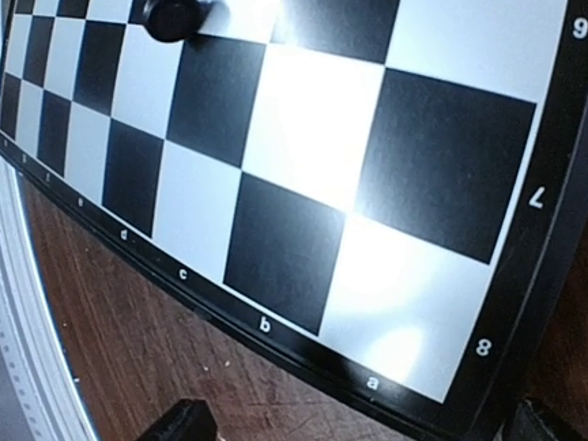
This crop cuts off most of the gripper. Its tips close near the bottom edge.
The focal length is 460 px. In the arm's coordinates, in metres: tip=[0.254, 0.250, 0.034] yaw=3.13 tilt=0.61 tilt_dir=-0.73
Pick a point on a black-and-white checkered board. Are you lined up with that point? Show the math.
Black-and-white checkered board: pixel (321, 155)
Going straight down, the gripper lands at: (379, 409)
Error right in the picture ≈ -0.012 m
Error up in the picture ≈ 0.060 m
Picture right, in the arm's axes = (cos(yaw), sin(yaw)) = (cos(3.13), sin(3.13)) = (-1.000, 0.012)
Picture up, in the arm's axes = (-sin(yaw), cos(yaw)) = (-0.012, -1.000)
Move = error right · picture right + error up · picture up = -0.012 · (-1.000, 0.012) + 0.060 · (-0.012, -1.000) = (0.011, -0.060) m
New position = tip + move = (0.254, 0.250) + (0.011, -0.060) = (0.265, 0.190) m
Length of the move = √(0.011² + (-0.060)²) = 0.061 m
Lined up (within 0.02 m)? 0.061 ≥ 0.02, so no
